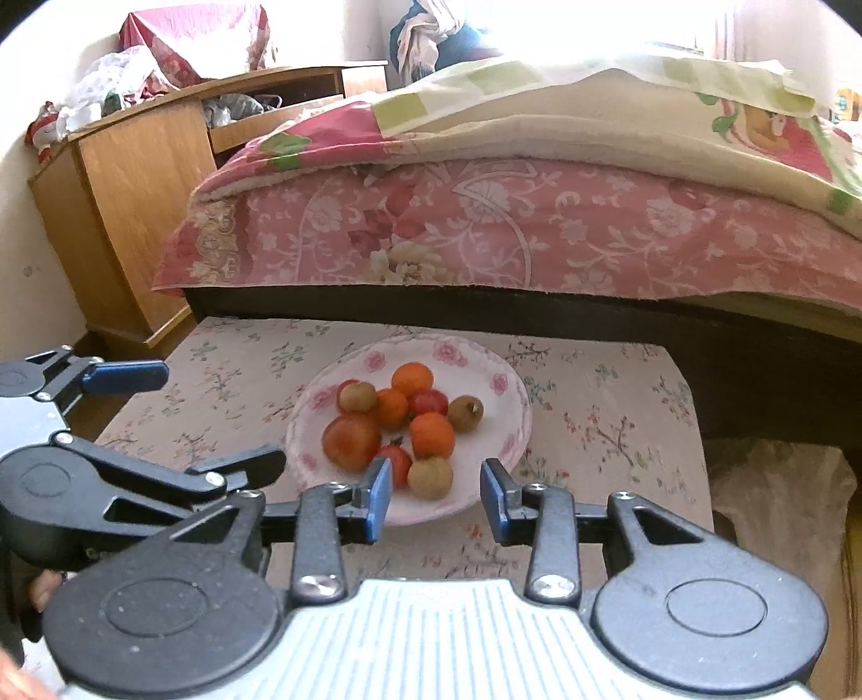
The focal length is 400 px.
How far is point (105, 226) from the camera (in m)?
0.51
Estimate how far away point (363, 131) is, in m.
0.29
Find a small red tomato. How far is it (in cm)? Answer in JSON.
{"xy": [405, 465], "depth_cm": 23.5}
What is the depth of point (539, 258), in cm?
29.7
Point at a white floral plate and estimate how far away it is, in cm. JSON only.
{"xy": [462, 365], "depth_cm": 30.6}
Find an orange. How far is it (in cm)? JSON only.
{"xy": [432, 436], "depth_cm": 23.9}
